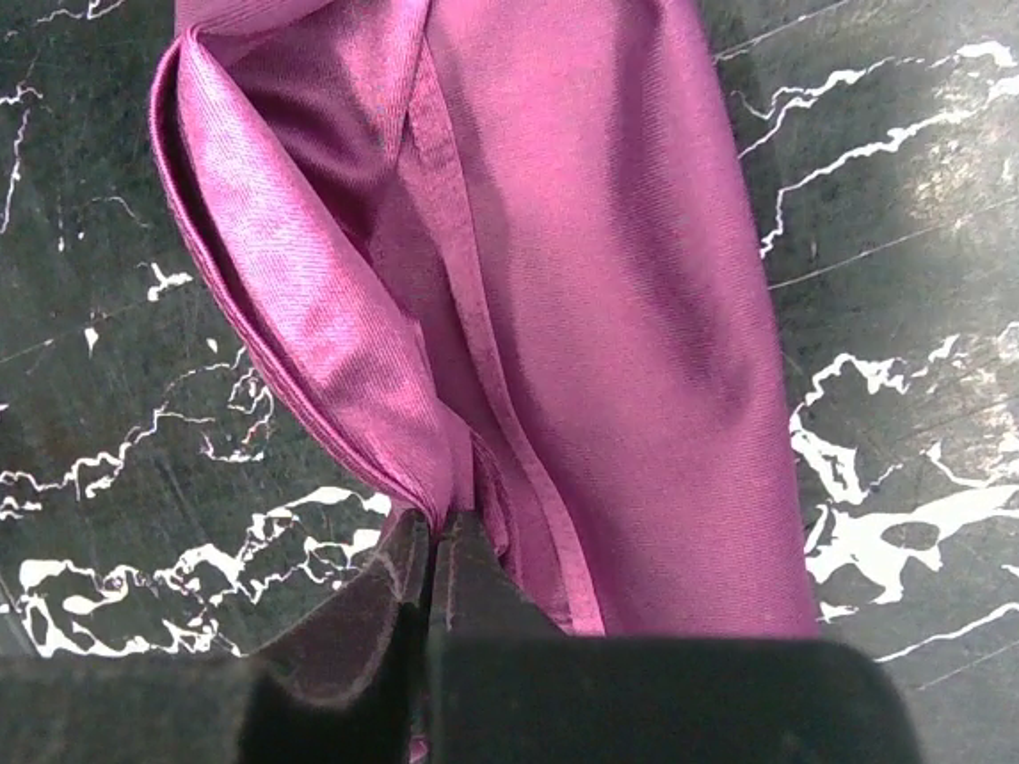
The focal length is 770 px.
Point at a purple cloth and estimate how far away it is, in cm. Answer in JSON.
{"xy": [452, 178], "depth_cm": 15.1}
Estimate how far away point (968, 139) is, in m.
0.123
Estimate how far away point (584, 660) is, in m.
0.033
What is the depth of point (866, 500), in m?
0.148
